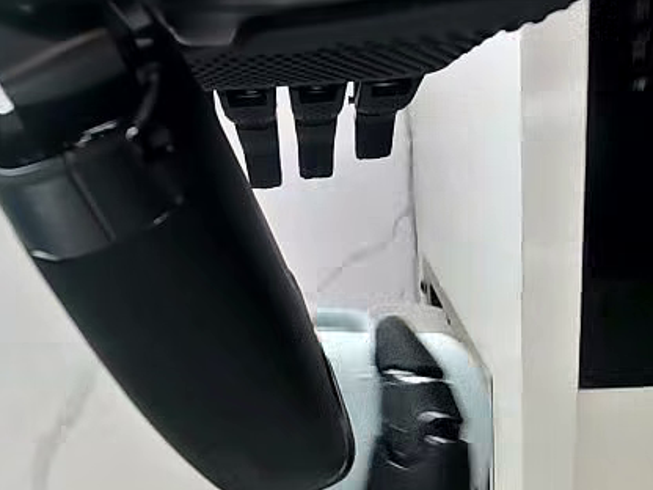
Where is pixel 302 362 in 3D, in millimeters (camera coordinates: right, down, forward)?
(-5, 21, 88)

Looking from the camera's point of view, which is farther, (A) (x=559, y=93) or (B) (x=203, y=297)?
(A) (x=559, y=93)

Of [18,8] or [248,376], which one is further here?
[248,376]

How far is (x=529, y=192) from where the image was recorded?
0.337 m

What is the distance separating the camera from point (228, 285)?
70mm

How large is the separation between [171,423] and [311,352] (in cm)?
2.8

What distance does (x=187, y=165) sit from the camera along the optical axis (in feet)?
0.204

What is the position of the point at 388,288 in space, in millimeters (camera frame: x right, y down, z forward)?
(106, 75, 862)

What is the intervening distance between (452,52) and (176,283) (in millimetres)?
51

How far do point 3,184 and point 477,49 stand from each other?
39.3 cm

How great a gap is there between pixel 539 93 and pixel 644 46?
0.088m

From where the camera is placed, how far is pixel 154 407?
0.078 meters

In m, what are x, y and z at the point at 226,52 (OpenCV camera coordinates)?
(-0.013, -0.025, 0.059)

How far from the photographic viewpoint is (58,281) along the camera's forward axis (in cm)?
6.2

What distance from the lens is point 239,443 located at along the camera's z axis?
0.088m

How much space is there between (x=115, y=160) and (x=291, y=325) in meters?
0.042

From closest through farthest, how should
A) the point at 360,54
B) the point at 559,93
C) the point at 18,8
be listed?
1. the point at 18,8
2. the point at 360,54
3. the point at 559,93

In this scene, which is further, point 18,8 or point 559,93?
point 559,93

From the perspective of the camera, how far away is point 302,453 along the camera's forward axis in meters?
0.098

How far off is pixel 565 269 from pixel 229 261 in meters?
0.328

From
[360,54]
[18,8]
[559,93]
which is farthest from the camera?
[559,93]

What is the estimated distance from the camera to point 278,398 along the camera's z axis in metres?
0.086

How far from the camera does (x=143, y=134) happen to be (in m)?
0.057
